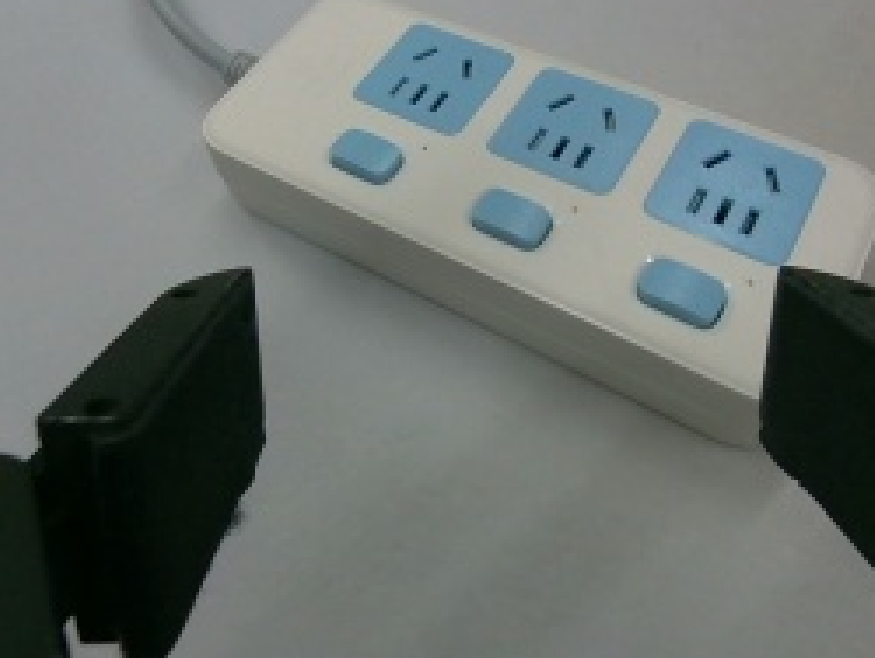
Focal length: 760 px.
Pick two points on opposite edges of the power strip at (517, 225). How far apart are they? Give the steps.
Actual size ≈ 7.2 cm
Endpoints: (473, 316), (592, 74)
Size in the image = √((592 − 473)² + (316 − 74)²) = 270 px
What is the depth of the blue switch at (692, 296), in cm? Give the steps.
Actual size ≈ 1.9 cm
Endpoints: (640, 274), (724, 310)
Size in the image = √((724 − 640)² + (310 − 274)²) = 91 px
Depth = focal length × actual size ÷ size in the image = 760 × 1.9 ÷ 91 = 15.9 cm
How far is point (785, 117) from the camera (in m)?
0.232
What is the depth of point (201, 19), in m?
0.275
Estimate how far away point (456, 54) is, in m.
0.213
